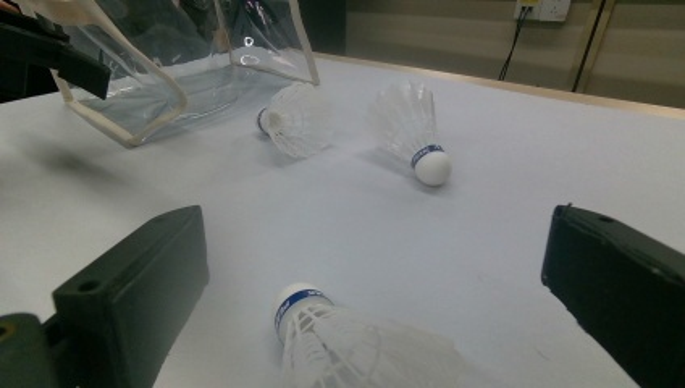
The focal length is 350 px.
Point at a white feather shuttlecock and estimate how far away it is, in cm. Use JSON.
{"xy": [293, 120], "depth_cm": 30.8}
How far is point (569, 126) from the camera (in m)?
0.328
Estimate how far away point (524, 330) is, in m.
0.156
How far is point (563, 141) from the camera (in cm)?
30.4
